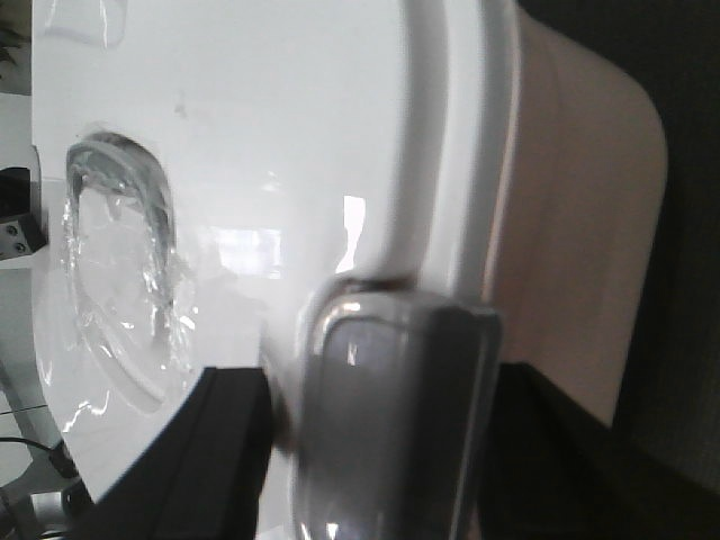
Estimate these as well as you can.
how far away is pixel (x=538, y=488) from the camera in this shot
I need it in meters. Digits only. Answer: 0.077
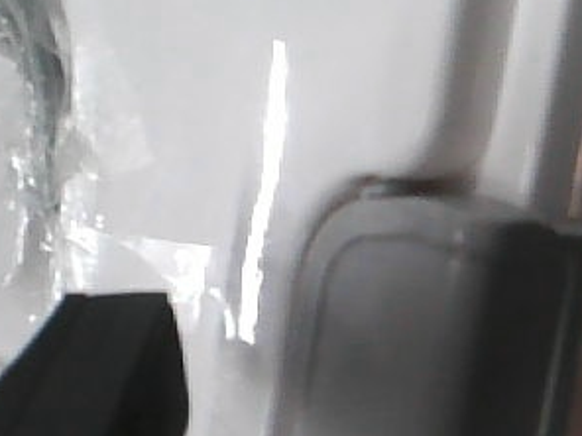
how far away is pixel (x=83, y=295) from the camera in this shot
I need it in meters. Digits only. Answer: 0.107
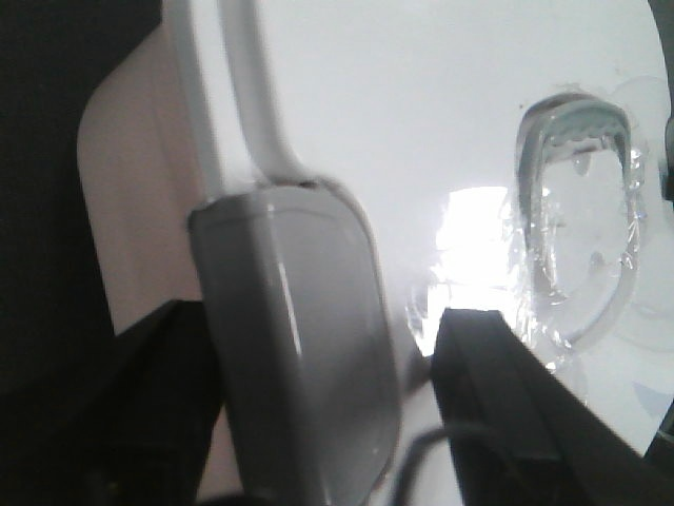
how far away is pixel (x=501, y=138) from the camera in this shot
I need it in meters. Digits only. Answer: 0.143
